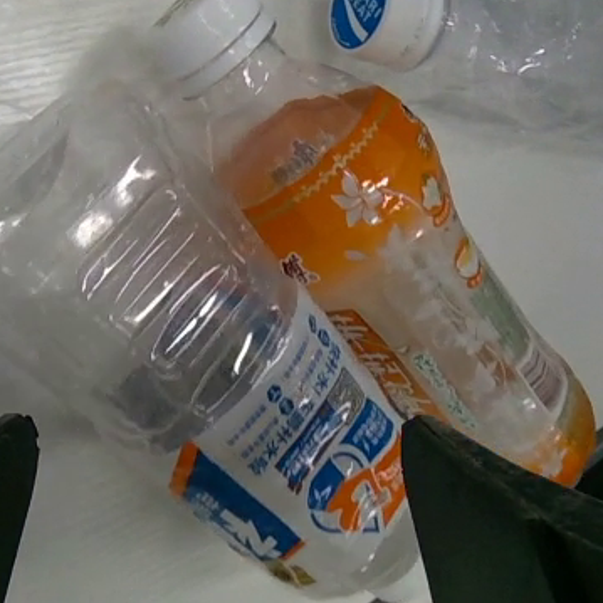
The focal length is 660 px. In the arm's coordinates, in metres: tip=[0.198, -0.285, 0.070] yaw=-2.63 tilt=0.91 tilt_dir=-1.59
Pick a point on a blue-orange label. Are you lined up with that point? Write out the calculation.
Blue-orange label: pixel (311, 424)
Going straight down, the gripper lands at: (197, 419)
Error right in the picture ≈ 0.029 m
Error up in the picture ≈ -0.004 m
Picture right, in the arm's axes = (cos(yaw), sin(yaw)) = (cos(-2.63), sin(-2.63)) = (-0.872, -0.490)
Picture up, in the arm's axes = (-sin(yaw), cos(yaw)) = (0.490, -0.872)
Move = error right × picture right + error up × picture up = 0.029 × (-0.872, -0.490) + (-0.004) × (0.490, -0.872) = (-0.027, -0.011) m
New position = tip + move = (0.198, -0.285) + (-0.027, -0.011) = (0.171, -0.296) m
Distance to move = √((-0.027)² + (-0.011)²) = 0.029 m
Lined up (within 0.02 m)? 0.029 ≥ 0.02, so no
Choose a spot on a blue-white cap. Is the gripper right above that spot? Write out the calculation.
Blue-white cap: pixel (390, 10)
Going straight down, the gripper lands at: (197, 419)
Error right in the picture ≈ 0.078 m
Error up in the picture ≈ 0.112 m
Picture right, in the arm's axes = (cos(yaw), sin(yaw)) = (cos(-2.63), sin(-2.63)) = (-0.872, -0.490)
Picture up, in the arm's axes = (-sin(yaw), cos(yaw)) = (0.490, -0.872)
Move = error right × picture right + error up × picture up = 0.078 × (-0.872, -0.490) + 0.112 × (0.490, -0.872) = (-0.013, -0.136) m
New position = tip + move = (0.198, -0.285) + (-0.013, -0.136) = (0.185, -0.421) m
Distance to move = √((-0.013)² + (-0.136)²) = 0.137 m
Lined up (within 0.02 m)? 0.137 ≥ 0.02, so no
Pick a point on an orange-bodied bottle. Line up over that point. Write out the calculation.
Orange-bodied bottle: pixel (410, 283)
Going straight down, the gripper lands at: (197, 419)
Error right in the picture ≈ 0.070 m
Error up in the picture ≈ 0.032 m
Picture right, in the arm's axes = (cos(yaw), sin(yaw)) = (cos(-2.63), sin(-2.63)) = (-0.872, -0.490)
Picture up, in the arm's axes = (-sin(yaw), cos(yaw)) = (0.490, -0.872)
Move = error right × picture right + error up × picture up = 0.070 × (-0.872, -0.490) + 0.032 × (0.490, -0.872) = (-0.045, -0.062) m
New position = tip + move = (0.198, -0.285) + (-0.045, -0.062) = (0.153, -0.347) m
Distance to move = √((-0.045)² + (-0.062)²) = 0.077 m
Lined up already (within 0.02 m)? 0.077 ≥ 0.02, so no
